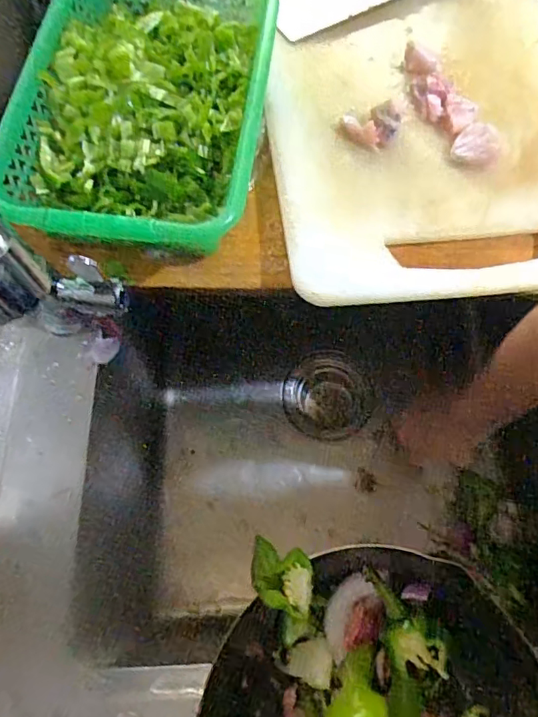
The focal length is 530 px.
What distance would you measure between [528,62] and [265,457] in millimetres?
499

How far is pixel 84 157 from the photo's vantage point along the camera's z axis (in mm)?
396

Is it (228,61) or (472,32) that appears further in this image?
(472,32)

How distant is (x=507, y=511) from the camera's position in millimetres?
567

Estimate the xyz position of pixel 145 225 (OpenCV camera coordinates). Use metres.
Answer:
(-0.082, -0.090, 0.357)

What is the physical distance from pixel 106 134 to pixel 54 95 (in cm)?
5.5

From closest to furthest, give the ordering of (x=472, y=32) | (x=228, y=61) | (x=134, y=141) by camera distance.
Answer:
1. (x=134, y=141)
2. (x=228, y=61)
3. (x=472, y=32)

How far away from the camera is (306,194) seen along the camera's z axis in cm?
42.5

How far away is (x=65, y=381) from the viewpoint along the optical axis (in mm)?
419

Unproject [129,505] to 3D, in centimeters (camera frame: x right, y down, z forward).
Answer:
(-15.1, 16.1, 59.1)

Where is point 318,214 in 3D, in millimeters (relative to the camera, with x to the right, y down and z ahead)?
(41, -117, 422)

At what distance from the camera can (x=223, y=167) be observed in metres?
0.423

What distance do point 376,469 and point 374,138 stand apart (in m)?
0.370

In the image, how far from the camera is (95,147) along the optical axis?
39.4 centimetres

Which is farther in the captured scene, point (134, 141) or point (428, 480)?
point (428, 480)

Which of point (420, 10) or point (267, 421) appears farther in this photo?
point (267, 421)

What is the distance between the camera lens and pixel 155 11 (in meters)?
0.458

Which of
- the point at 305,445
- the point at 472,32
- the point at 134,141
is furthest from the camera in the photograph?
the point at 305,445

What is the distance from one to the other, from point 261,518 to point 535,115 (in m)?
0.498

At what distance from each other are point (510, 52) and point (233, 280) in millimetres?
355

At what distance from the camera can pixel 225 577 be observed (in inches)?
23.05

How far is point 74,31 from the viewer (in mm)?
429

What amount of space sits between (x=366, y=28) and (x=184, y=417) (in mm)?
464
